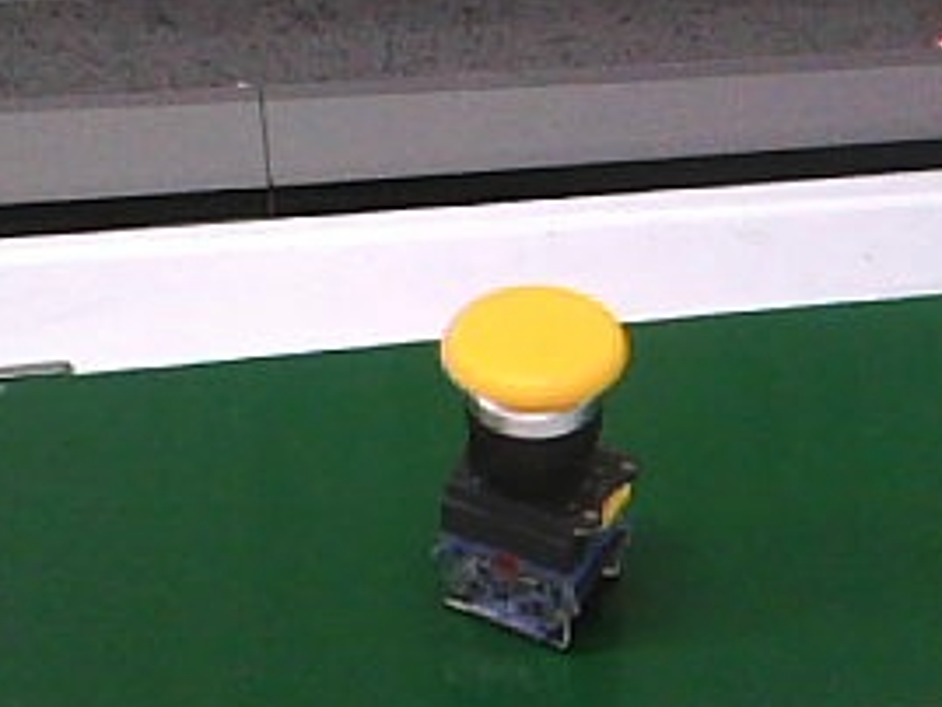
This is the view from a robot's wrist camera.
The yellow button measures 3.8 centimetres across.
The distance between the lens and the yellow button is 35.3 centimetres.
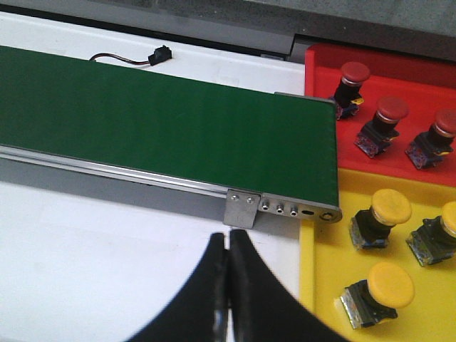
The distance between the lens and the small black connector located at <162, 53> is 56.0 centimetres.
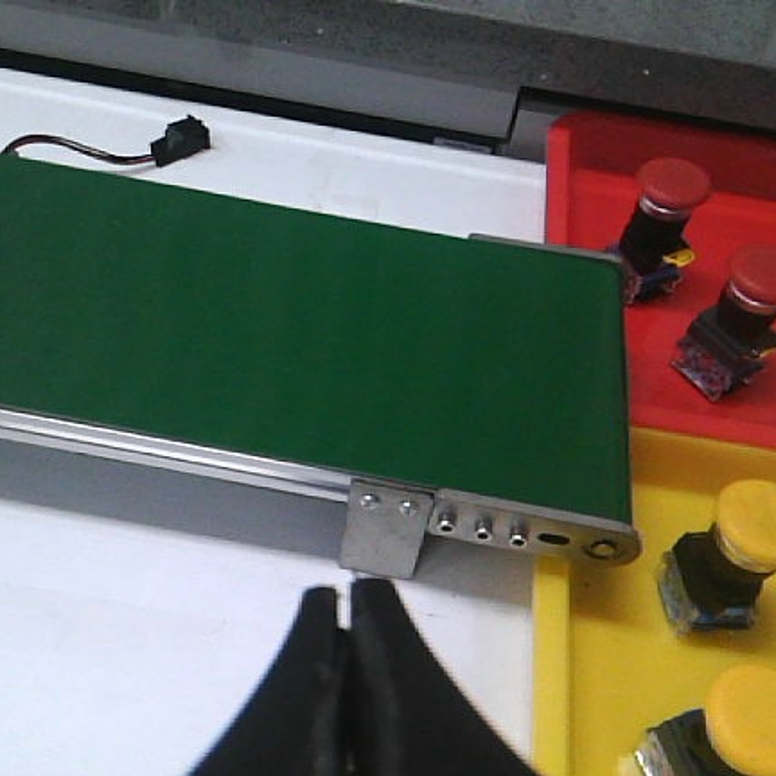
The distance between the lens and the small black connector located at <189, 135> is 56.1 centimetres.
